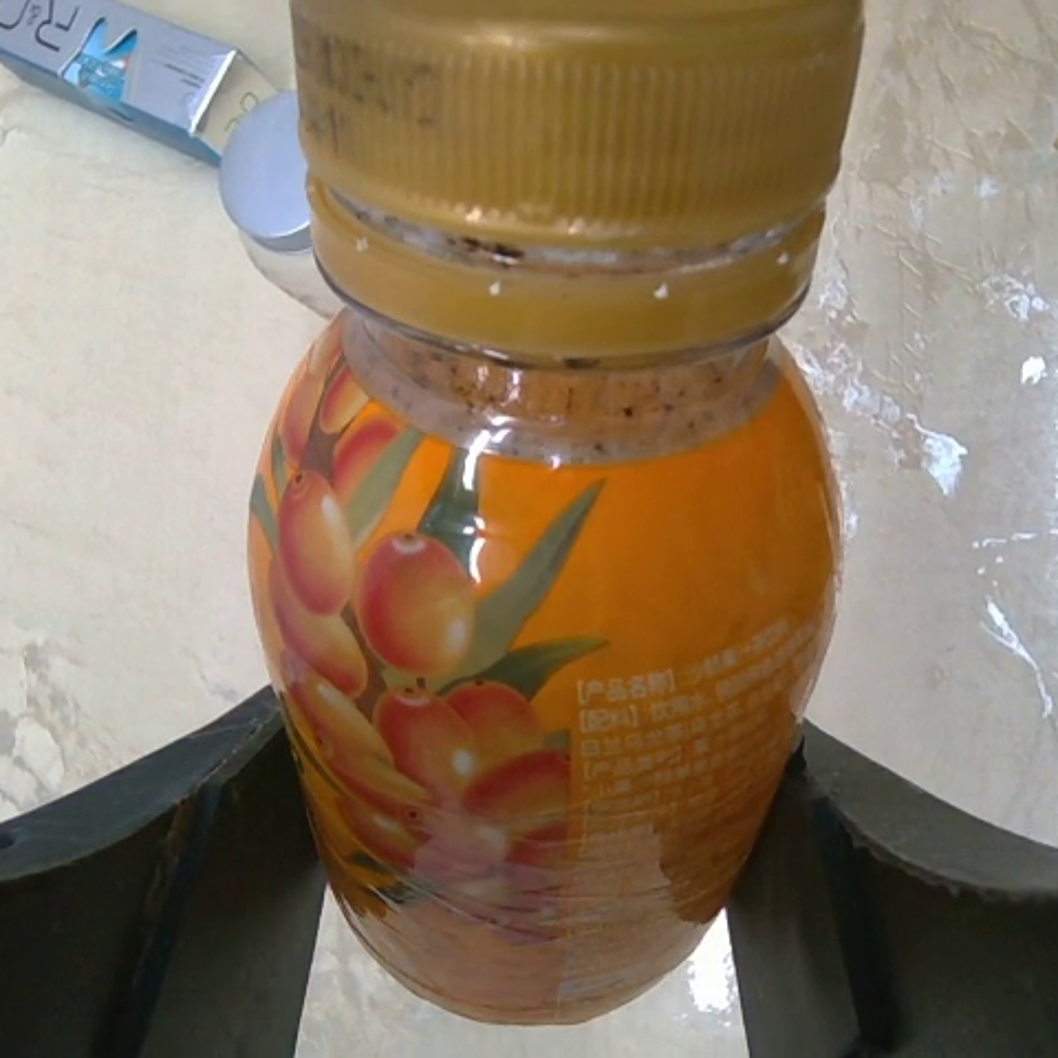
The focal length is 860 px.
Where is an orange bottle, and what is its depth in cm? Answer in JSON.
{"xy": [545, 538], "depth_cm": 6.4}
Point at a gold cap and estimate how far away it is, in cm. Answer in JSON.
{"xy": [585, 126], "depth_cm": 5.0}
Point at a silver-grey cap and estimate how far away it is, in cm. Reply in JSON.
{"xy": [261, 166], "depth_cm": 29.2}
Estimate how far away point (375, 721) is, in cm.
7.2
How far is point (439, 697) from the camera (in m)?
0.068
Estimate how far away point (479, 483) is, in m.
0.064
